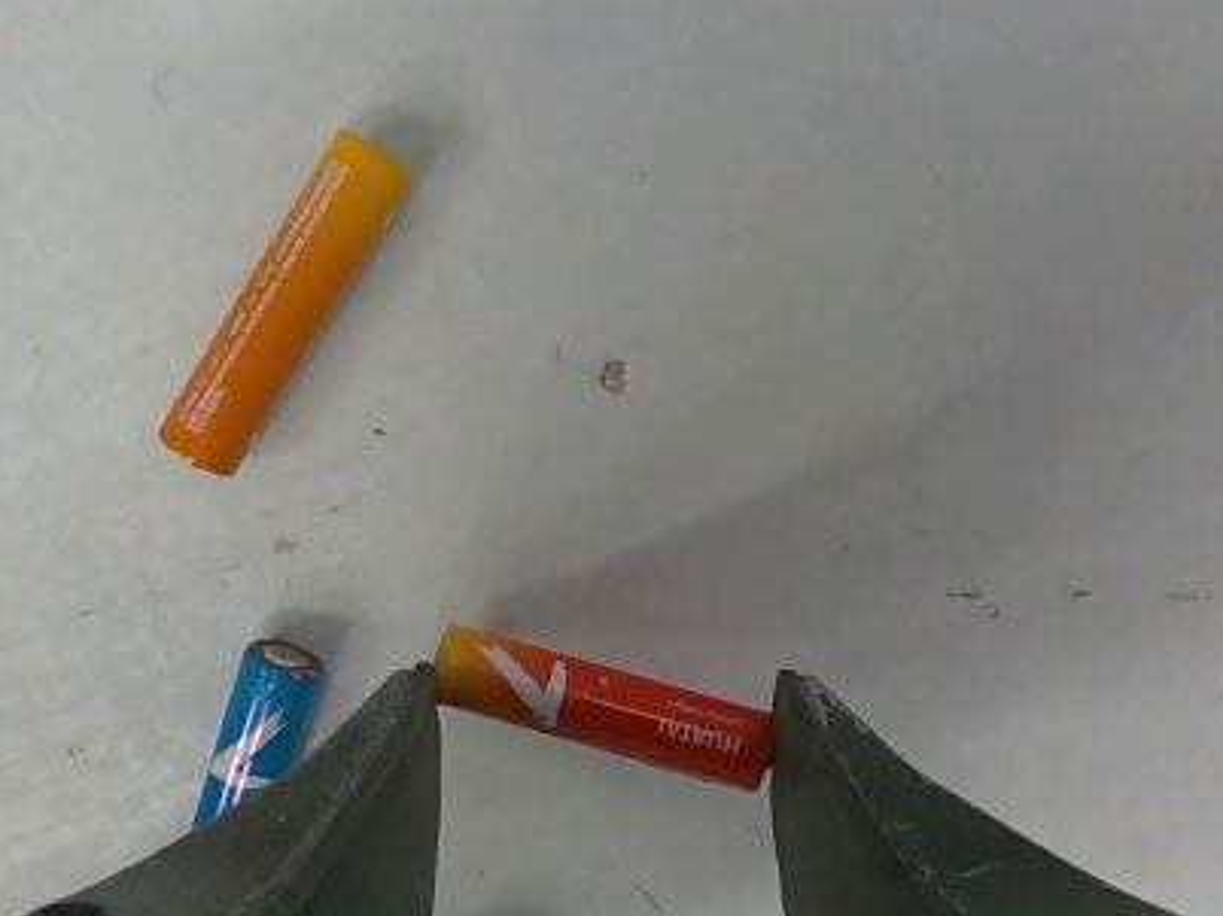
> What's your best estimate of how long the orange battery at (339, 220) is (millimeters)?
My estimate is 42 mm.
